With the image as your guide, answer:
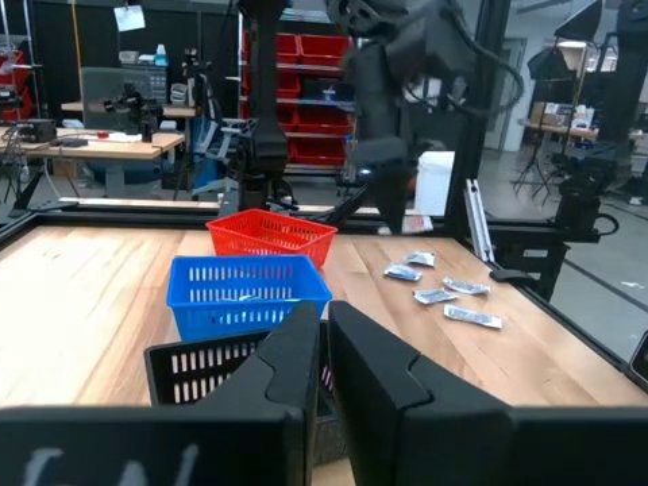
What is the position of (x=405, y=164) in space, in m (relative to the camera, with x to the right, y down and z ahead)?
(0.088, -0.086, 0.489)

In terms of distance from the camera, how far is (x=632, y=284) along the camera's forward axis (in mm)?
3223

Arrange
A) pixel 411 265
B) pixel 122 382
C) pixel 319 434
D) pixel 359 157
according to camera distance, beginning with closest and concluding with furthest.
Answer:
1. pixel 319 434
2. pixel 122 382
3. pixel 359 157
4. pixel 411 265

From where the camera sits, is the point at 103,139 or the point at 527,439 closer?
the point at 527,439

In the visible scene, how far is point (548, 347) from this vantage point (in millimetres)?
477

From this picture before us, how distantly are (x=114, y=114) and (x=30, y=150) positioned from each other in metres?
0.864

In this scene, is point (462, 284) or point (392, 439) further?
point (462, 284)

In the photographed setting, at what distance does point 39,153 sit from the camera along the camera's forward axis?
189.7cm

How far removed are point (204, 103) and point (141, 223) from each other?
175.99 inches

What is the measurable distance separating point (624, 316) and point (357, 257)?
2797mm

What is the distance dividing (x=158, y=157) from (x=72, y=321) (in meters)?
1.748

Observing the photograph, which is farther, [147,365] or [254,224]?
[254,224]

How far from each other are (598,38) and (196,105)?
382.7 centimetres

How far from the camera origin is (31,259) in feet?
1.892

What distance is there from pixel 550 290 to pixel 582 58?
12.548 feet

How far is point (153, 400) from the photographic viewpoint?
30.2 cm

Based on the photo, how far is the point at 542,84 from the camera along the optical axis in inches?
156.63

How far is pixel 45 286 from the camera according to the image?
1.648 feet

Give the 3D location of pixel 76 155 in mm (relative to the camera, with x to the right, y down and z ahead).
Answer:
(-1143, -402, 1917)

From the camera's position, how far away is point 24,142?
1962 millimetres

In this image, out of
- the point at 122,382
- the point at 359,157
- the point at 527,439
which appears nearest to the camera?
the point at 527,439

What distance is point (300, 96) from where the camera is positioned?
5011 millimetres

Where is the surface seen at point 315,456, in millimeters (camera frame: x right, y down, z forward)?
(-6, 143, 291)
